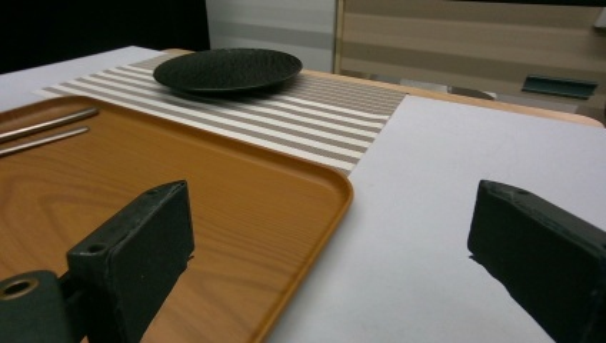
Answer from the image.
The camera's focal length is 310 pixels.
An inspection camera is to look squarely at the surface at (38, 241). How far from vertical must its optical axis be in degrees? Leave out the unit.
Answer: 1
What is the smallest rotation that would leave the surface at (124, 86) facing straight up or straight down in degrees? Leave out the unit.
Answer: 1
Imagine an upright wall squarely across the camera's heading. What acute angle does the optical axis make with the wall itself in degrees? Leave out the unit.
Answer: 56
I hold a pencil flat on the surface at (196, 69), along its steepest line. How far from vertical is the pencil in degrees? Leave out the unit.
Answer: 78
